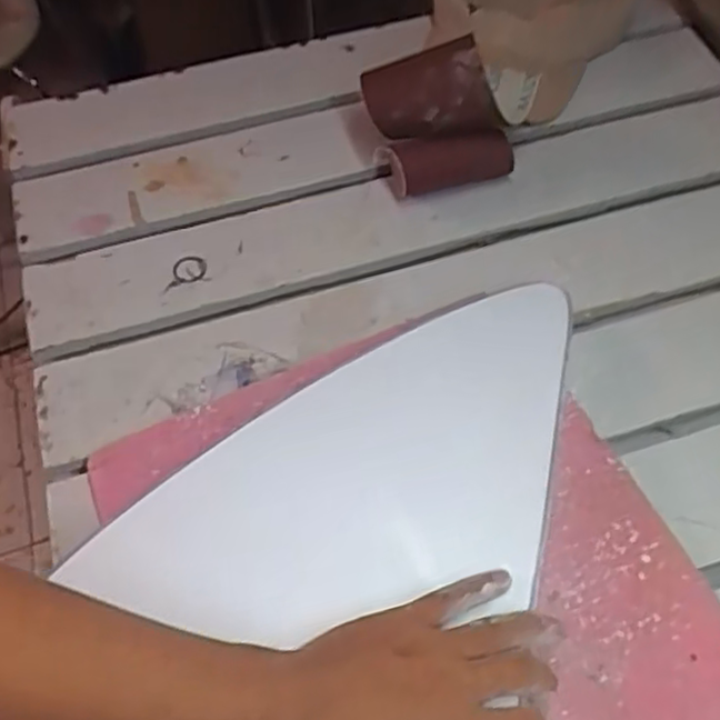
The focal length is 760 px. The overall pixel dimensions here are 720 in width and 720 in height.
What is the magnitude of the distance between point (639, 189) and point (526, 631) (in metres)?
0.423

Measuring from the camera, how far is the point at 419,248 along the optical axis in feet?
2.106

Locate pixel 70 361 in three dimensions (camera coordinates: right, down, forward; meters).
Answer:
(-0.227, 0.001, 0.595)

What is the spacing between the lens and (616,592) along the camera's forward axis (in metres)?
0.481

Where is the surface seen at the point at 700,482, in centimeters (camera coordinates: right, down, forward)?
(23.8, 8.6, 53.1)

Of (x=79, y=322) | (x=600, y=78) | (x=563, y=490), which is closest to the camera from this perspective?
(x=563, y=490)

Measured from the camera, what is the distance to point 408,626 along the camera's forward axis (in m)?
0.410

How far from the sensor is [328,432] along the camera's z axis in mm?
530

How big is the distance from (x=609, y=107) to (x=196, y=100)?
1.342ft

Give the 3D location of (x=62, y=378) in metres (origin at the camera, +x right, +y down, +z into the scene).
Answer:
(-0.226, 0.014, 0.577)

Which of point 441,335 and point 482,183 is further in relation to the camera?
point 482,183

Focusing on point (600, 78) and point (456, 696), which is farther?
point (600, 78)

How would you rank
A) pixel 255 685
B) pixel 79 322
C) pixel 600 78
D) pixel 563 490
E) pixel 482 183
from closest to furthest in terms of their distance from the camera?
pixel 255 685, pixel 563 490, pixel 79 322, pixel 482 183, pixel 600 78

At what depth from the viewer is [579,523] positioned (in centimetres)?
50.4

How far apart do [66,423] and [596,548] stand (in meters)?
0.384

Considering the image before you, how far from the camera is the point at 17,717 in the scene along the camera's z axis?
31.1 centimetres

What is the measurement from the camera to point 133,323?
609 millimetres

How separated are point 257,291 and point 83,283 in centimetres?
14.3

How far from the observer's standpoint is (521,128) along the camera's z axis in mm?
705

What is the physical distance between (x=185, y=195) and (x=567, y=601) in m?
0.460

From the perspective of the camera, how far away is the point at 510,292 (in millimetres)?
571

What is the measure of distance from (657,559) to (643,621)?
0.042 metres

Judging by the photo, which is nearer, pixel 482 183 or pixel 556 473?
pixel 556 473
